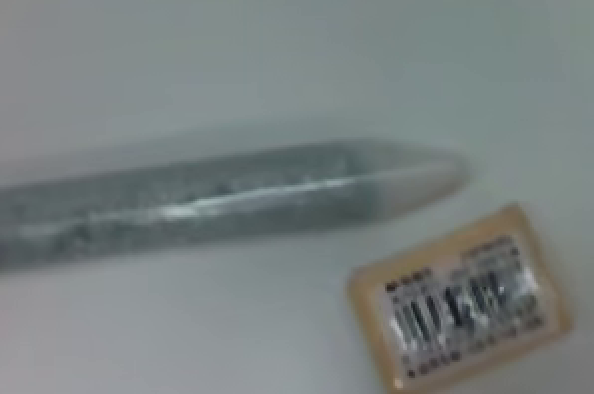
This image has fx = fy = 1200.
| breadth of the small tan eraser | 21 millimetres. |
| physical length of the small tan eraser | 31 millimetres. |
